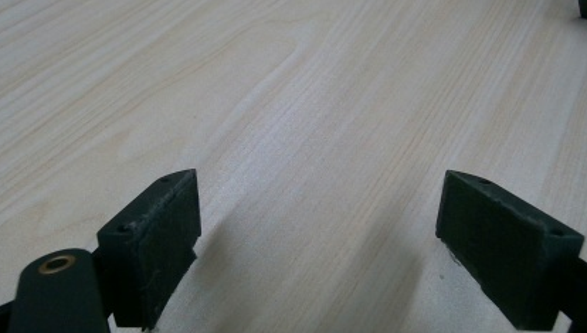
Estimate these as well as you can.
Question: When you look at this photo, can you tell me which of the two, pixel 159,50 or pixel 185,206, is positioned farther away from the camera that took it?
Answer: Pixel 159,50.

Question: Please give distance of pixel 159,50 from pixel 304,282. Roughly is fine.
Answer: 13 cm.

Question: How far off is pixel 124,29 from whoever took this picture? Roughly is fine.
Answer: 16 cm.

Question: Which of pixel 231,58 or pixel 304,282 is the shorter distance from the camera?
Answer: Pixel 304,282.

